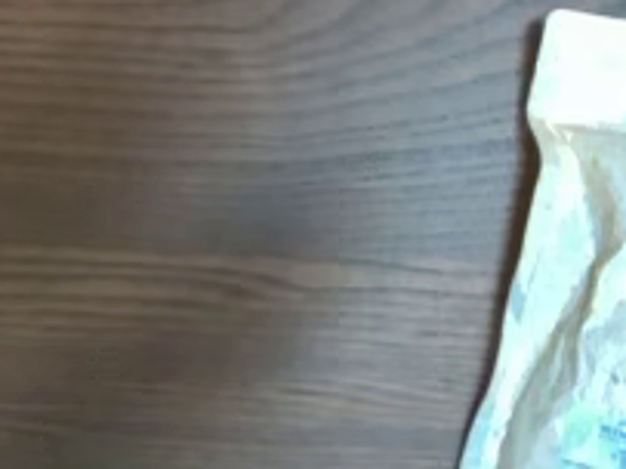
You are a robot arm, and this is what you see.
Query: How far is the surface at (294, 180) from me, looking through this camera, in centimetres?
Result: 43.0 cm
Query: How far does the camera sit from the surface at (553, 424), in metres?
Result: 0.418 m
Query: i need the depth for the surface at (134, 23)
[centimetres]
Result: 42.5 cm
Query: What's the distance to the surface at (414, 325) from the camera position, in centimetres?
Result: 43.5 cm
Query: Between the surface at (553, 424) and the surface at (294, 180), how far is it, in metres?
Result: 0.148 m
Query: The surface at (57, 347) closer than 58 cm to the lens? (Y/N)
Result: Y
